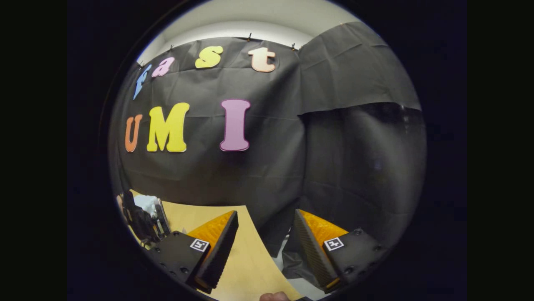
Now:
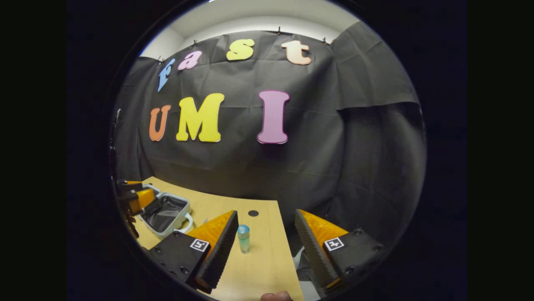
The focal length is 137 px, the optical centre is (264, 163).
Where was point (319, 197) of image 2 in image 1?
[285, 198]
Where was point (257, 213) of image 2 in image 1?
hidden
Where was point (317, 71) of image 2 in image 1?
[279, 78]
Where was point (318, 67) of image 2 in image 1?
[280, 74]
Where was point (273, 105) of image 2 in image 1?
[234, 114]
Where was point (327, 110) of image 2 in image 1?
[288, 115]
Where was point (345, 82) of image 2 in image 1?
[307, 87]
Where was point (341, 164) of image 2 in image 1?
[304, 165]
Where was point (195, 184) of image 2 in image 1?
[166, 195]
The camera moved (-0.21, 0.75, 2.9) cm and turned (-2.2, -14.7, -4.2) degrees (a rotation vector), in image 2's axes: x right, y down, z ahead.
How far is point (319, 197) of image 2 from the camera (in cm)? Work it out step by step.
Match in image 1: (285, 198)
Lens distortion: too large to triangulate
Depth ≈ 81.0 cm
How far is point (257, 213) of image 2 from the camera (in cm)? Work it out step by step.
Match in image 1: hidden, so can't triangulate
Depth ≈ 69.3 cm
